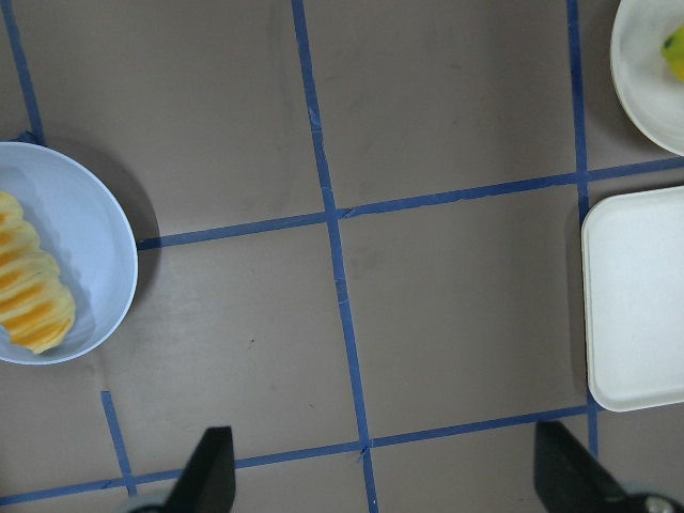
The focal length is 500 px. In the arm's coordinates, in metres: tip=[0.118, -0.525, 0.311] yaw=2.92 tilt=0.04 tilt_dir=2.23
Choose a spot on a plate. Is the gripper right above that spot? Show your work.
Plate: pixel (90, 247)
Where the gripper would land: (346, 271)
Error right in the picture ≈ -0.236 m
Error up in the picture ≈ 0.030 m
Picture right, in the arm's axes = (cos(yaw), sin(yaw)) = (cos(2.92), sin(2.92)) = (-0.976, 0.220)
Picture up, in the arm's axes = (-sin(yaw), cos(yaw)) = (-0.220, -0.976)
Move = error right × picture right + error up × picture up = -0.236 × (-0.976, 0.220) + 0.030 × (-0.220, -0.976) = (0.224, -0.081) m
Target = tip + move = (0.118, -0.525) + (0.224, -0.081) = (0.342, -0.606) m
Distance to move = √(0.224² + (-0.081)²) = 0.238 m
Lined up (within 0.02 m)? 0.238 ≥ 0.02, so no
